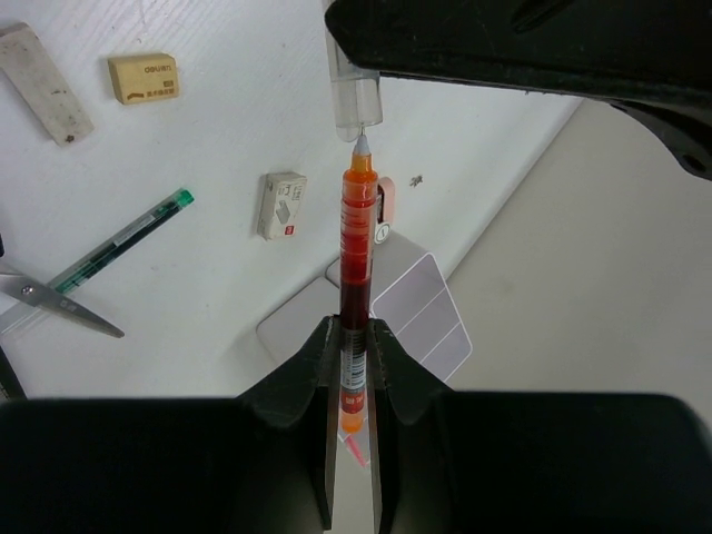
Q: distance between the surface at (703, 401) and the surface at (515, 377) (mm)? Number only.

216

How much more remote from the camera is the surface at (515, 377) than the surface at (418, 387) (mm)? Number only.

541

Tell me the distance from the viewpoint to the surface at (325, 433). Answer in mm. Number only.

95

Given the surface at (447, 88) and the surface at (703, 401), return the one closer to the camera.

surface at (447, 88)

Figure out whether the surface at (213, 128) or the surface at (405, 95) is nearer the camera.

surface at (213, 128)

